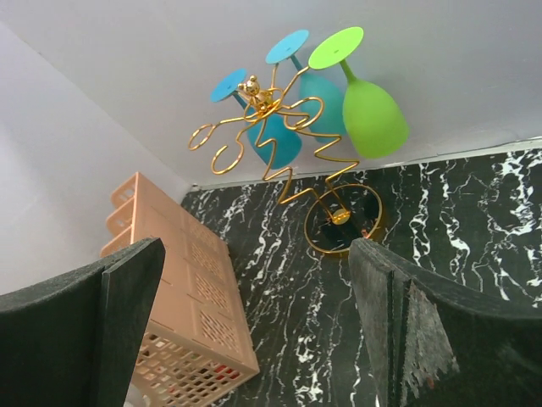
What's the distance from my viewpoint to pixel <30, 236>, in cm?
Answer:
Depth: 76.0 cm.
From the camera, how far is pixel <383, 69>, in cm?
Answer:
54.1 cm.
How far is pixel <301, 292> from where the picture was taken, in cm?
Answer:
60.2 cm.
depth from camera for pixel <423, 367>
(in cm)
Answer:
The camera is 8.2 cm from pixel <423, 367>.
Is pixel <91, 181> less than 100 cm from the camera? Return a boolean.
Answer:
True
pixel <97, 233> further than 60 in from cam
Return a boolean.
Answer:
False
